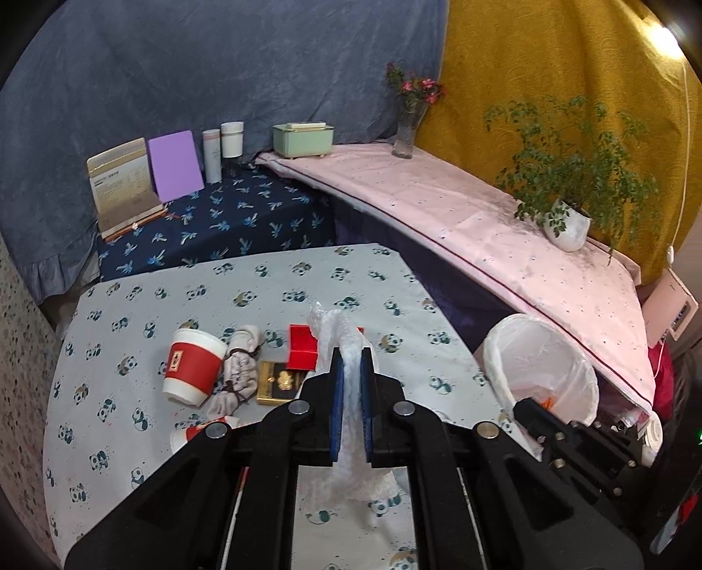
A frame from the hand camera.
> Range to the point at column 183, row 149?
68.4 centimetres
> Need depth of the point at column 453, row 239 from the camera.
53.7 centimetres
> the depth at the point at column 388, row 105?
105.2 centimetres
